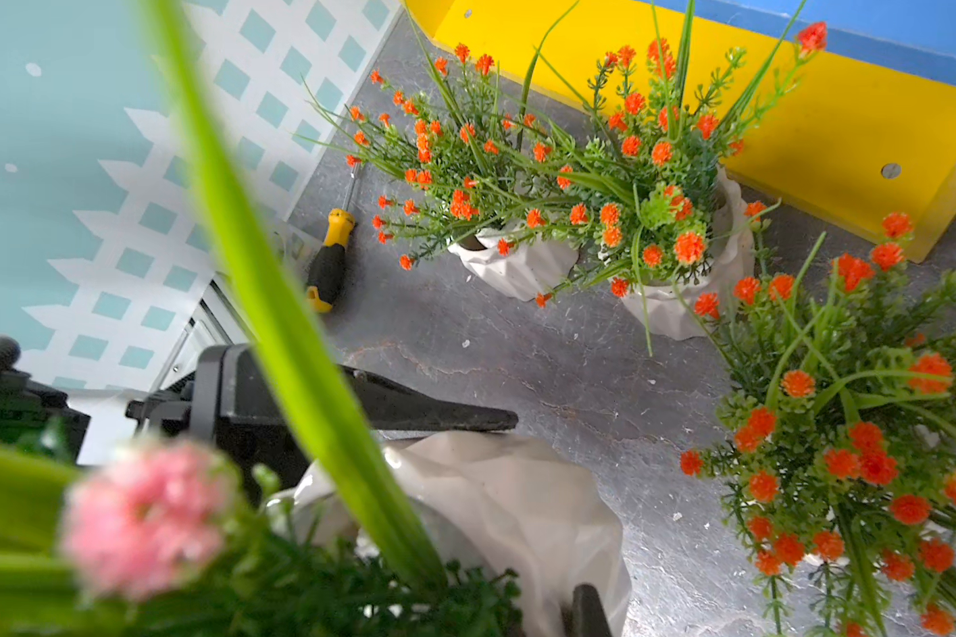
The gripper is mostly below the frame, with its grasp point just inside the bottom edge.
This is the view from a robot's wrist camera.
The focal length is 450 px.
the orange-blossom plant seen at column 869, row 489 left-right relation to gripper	right
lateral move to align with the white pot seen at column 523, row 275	left: 0.5 inches
